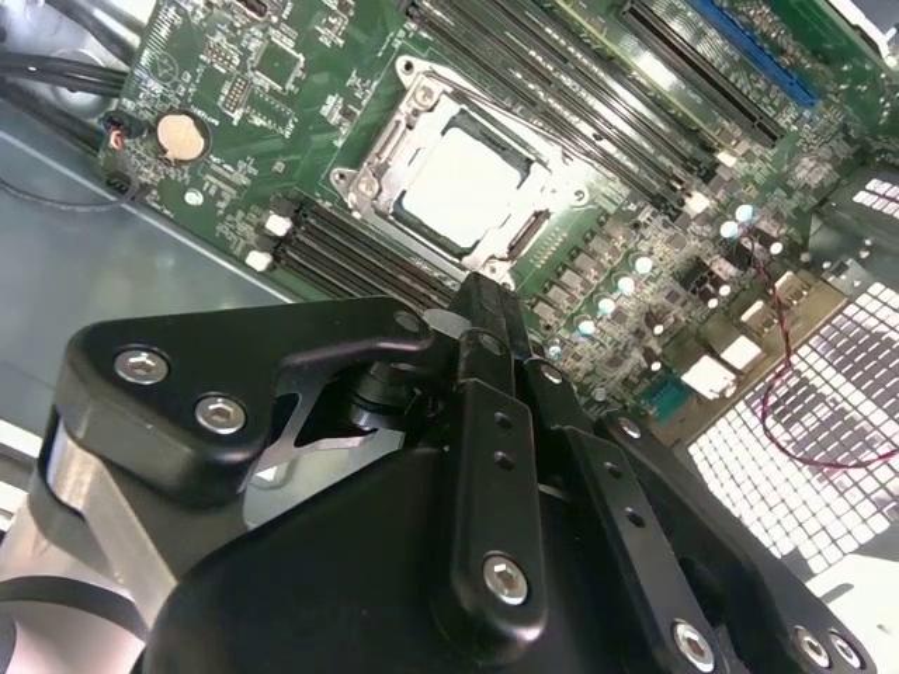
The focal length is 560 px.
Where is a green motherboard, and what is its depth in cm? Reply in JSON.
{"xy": [587, 153], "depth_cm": 24.9}
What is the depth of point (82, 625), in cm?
27.4
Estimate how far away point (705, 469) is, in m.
0.265
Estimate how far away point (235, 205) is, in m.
0.263
